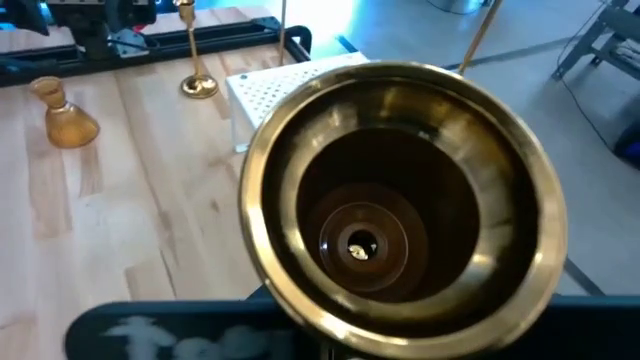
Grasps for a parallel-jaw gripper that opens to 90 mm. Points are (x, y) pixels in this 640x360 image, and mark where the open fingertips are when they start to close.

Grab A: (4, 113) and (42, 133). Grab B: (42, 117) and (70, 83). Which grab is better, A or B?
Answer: B

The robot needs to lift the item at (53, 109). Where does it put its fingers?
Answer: [[35, 112], [79, 98]]

